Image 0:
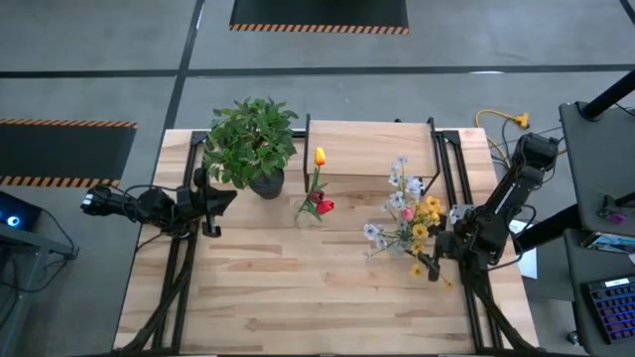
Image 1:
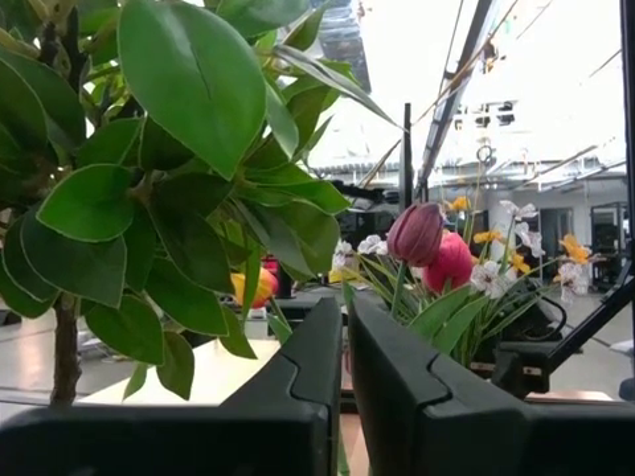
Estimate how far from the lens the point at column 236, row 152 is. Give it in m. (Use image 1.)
About 0.08 metres

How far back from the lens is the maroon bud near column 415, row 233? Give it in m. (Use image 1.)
About 0.31 metres

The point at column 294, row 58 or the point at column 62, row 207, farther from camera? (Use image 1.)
The point at column 294, row 58

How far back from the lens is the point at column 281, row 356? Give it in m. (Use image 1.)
About 0.07 metres

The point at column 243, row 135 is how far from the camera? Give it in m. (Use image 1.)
About 0.08 metres

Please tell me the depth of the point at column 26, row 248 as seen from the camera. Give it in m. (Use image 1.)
About 0.09 metres

